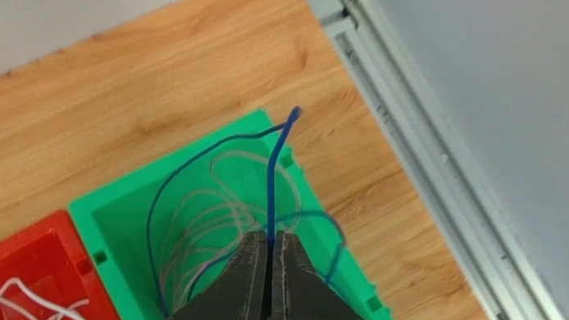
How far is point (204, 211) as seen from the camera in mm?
352

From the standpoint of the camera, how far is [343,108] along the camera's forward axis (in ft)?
1.284

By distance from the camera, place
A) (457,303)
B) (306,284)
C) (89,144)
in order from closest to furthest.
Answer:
(306,284), (457,303), (89,144)

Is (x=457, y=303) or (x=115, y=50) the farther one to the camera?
(x=115, y=50)

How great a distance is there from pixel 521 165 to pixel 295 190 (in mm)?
178

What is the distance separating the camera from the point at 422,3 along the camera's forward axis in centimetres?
40.6

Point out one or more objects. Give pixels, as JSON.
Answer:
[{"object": "thin blue cable", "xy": [271, 181]}]

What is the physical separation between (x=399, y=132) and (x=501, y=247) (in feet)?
0.397

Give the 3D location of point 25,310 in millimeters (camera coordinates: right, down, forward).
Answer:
(-152, 89, 302)

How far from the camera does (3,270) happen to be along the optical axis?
276mm

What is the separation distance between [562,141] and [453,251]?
0.101 meters

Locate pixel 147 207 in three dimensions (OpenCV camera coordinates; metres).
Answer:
(-0.080, 0.028, 0.305)

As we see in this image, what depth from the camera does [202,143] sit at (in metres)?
0.297

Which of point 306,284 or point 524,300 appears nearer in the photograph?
point 306,284

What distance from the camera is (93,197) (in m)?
0.281

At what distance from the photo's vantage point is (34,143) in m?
0.371

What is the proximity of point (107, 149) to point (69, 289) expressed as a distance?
113 mm

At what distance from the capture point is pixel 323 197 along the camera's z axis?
0.369 meters
